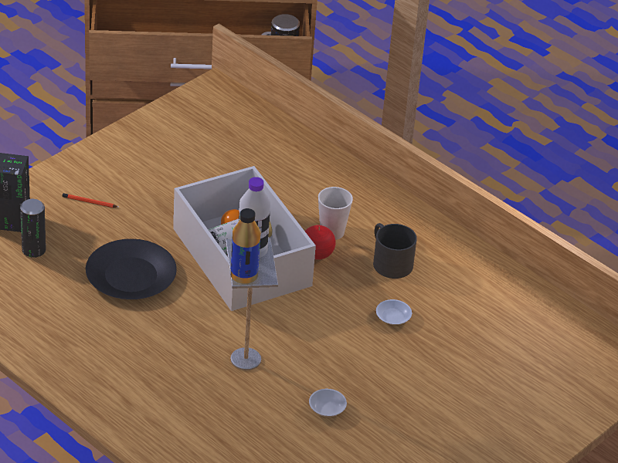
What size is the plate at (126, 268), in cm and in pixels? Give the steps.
Actual span ≈ 19.9 cm
Edge pixels: (86, 268), (176, 268)
Span in the image = 176 − 86 = 90 px
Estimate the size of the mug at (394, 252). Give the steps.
Actual span ≈ 12.4 cm
Edge pixels: (393, 278), (396, 224)
Span in the image = √((396 − 393)² + (278 − 224)²) = 54 px
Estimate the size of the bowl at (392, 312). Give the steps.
Actual span ≈ 7.6 cm
Edge pixels: (376, 312), (411, 312)
Span in the image = 411 − 376 = 35 px
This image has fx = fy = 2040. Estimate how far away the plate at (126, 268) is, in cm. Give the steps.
Distance = focal length × actual span / span in the image = 2040 × 19.9 / 90 = 451.1 cm
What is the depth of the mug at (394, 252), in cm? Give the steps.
Distance = focal length × actual span / span in the image = 2040 × 12.4 / 54 = 468.4 cm
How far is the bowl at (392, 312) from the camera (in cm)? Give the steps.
Distance = focal length × actual span / span in the image = 2040 × 7.6 / 35 = 443.0 cm
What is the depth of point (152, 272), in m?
4.526
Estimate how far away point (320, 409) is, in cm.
423.8
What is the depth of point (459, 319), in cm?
447.8
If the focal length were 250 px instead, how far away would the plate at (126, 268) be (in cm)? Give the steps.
Distance = focal length × actual span / span in the image = 250 × 19.9 / 90 = 55.3 cm
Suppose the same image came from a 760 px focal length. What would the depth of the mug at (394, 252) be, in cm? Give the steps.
Distance = focal length × actual span / span in the image = 760 × 12.4 / 54 = 174.5 cm
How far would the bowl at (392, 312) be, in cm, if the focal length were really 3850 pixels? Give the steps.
Distance = focal length × actual span / span in the image = 3850 × 7.6 / 35 = 836.0 cm
